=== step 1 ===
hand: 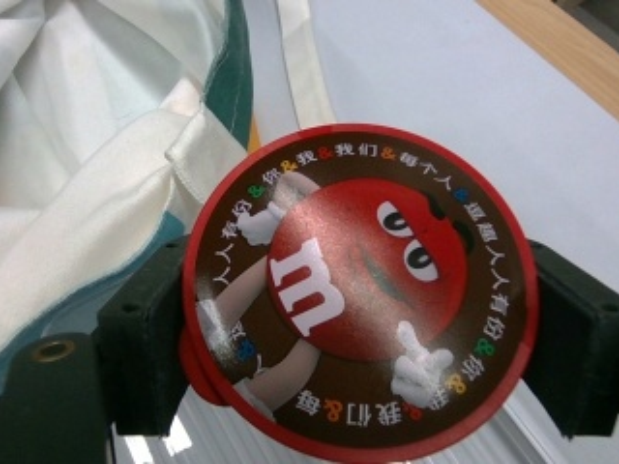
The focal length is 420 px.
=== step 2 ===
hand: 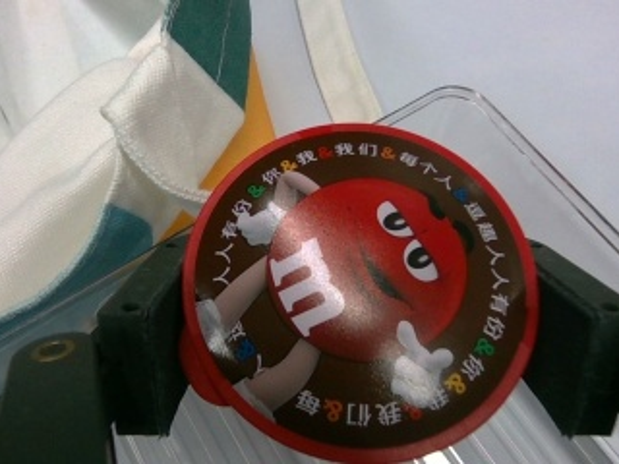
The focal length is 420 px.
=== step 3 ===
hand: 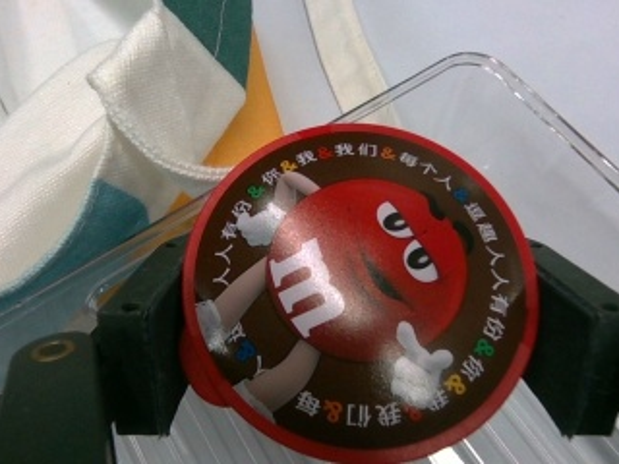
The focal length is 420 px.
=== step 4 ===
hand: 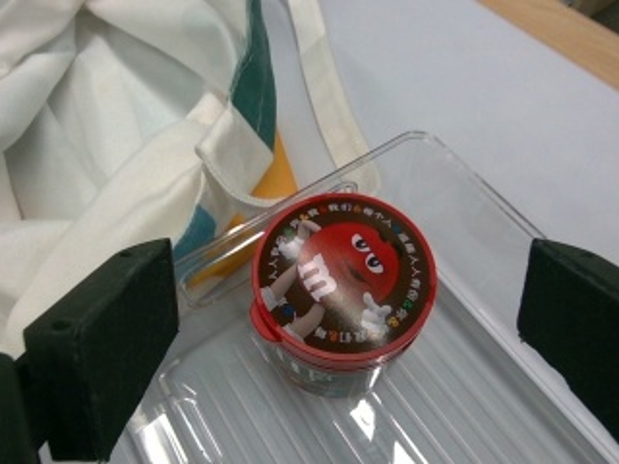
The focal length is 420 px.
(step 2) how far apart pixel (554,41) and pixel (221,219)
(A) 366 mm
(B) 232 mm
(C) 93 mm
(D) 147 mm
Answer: (B) 232 mm
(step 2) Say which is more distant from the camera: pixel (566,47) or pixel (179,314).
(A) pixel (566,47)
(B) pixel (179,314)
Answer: (A) pixel (566,47)
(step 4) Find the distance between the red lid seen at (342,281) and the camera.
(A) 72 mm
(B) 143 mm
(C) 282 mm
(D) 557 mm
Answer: (B) 143 mm
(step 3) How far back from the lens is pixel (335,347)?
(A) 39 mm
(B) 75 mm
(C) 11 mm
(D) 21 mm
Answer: (B) 75 mm
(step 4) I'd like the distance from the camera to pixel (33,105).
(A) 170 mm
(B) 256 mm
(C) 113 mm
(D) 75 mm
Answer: (B) 256 mm
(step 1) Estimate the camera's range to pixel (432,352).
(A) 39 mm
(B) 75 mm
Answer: (B) 75 mm
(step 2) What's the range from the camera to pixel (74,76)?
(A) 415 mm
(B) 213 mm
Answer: (B) 213 mm
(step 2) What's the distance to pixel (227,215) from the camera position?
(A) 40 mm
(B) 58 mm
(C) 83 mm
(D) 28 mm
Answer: (C) 83 mm
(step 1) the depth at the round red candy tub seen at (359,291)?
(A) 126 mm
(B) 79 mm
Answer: (B) 79 mm
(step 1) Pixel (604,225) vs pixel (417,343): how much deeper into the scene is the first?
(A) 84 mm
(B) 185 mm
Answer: (B) 185 mm
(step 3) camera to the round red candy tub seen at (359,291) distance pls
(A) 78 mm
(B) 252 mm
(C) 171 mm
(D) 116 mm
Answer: (A) 78 mm
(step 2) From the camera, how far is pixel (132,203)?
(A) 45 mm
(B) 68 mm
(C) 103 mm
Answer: (C) 103 mm
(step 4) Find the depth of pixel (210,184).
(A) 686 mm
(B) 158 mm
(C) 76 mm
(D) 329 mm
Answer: (B) 158 mm
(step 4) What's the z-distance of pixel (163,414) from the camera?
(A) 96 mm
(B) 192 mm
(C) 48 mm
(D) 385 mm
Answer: (B) 192 mm
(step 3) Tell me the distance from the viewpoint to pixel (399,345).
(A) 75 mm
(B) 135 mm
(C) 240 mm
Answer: (A) 75 mm
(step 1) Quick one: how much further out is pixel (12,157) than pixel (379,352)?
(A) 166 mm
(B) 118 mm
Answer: (A) 166 mm
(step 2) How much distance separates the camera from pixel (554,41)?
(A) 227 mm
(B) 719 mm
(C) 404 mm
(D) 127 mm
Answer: (A) 227 mm
